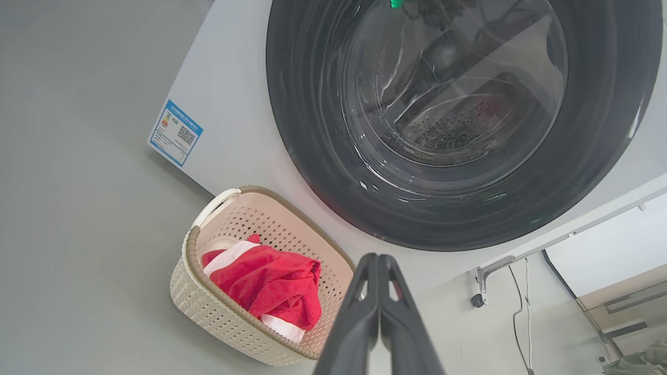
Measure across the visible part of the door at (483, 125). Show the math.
Actual span: about 44.1 cm
Edges: (277, 125), (638, 125)
Apparent span = 638 - 277 = 361 px
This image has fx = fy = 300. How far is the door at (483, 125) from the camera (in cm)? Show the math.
Depth = focal length * actual span / apparent span = 300 * 44.1 / 361 = 36.6 cm
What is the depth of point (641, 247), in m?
2.763
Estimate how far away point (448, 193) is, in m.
0.453
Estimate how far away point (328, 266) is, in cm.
54.3
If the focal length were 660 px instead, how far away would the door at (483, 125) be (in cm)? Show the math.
Depth = focal length * actual span / apparent span = 660 * 44.1 / 361 = 80.6 cm
